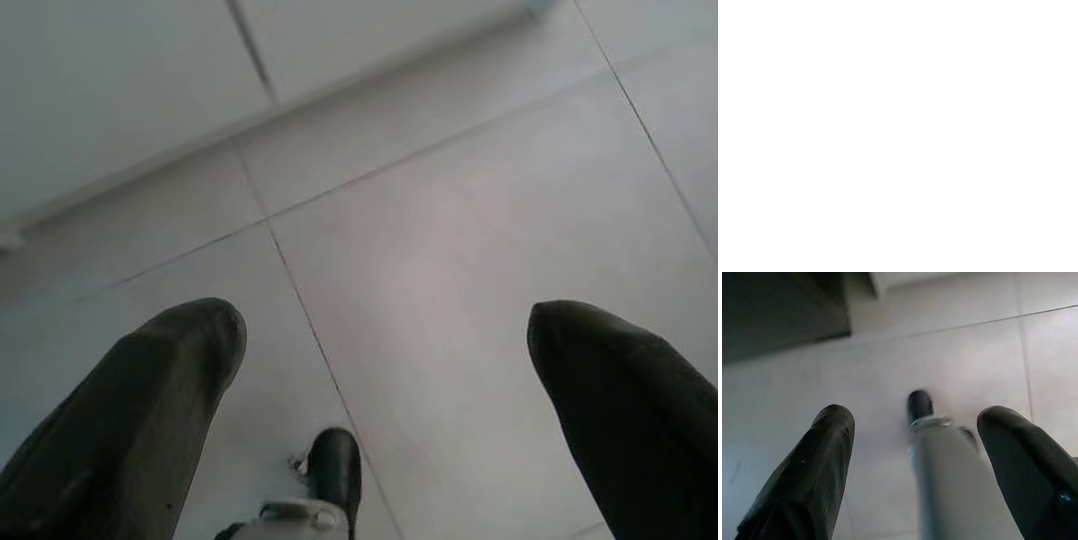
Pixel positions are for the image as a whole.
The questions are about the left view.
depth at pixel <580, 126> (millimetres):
663
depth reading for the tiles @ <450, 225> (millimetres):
642
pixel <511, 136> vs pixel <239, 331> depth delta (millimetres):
553
